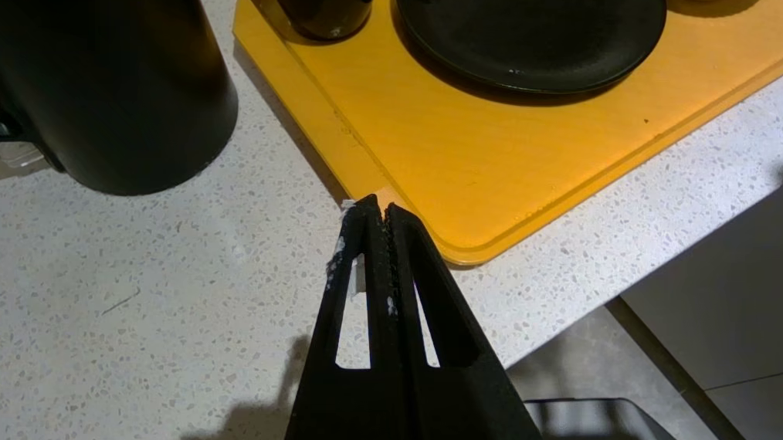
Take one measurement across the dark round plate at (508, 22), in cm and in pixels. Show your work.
True size ~ 20.2 cm
Edges: (401, 22), (664, 22)
Size in the image = 664 - 401 = 263 px
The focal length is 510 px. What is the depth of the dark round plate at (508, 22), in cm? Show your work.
Distance from the camera = focal length * true size / size in the image = 510 * 20.2 / 263 = 39.2 cm
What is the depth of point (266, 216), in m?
0.34
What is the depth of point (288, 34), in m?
0.41
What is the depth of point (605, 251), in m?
0.32
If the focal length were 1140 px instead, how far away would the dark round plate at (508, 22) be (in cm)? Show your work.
Distance from the camera = focal length * true size / size in the image = 1140 * 20.2 / 263 = 87.6 cm
